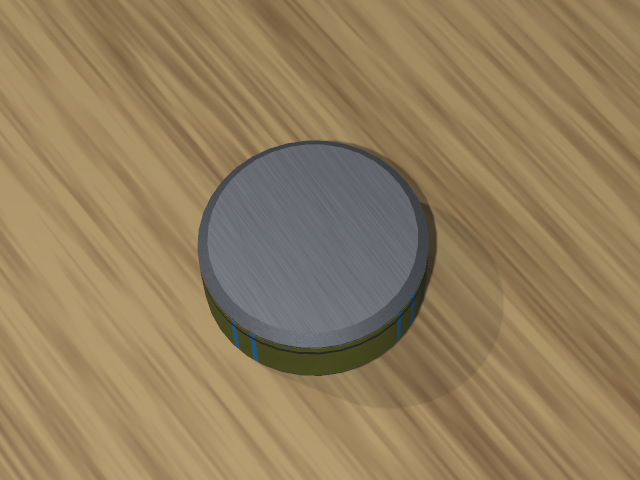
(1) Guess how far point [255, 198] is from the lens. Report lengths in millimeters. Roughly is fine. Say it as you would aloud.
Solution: six hundred twelve millimetres
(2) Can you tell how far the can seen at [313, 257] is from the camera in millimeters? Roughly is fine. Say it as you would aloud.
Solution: six hundred one millimetres
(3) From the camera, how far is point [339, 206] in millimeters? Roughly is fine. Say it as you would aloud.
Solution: six hundred ten millimetres
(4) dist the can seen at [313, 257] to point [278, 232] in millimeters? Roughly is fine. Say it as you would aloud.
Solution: sixteen millimetres
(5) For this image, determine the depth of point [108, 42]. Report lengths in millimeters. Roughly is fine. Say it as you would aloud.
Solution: six hundred eighty-six millimetres
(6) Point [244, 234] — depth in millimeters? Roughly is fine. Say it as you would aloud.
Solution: six hundred five millimetres
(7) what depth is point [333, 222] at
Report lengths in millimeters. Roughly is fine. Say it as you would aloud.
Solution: six hundred seven millimetres
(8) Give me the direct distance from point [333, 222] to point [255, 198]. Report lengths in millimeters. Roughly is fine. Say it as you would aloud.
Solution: thirty-one millimetres
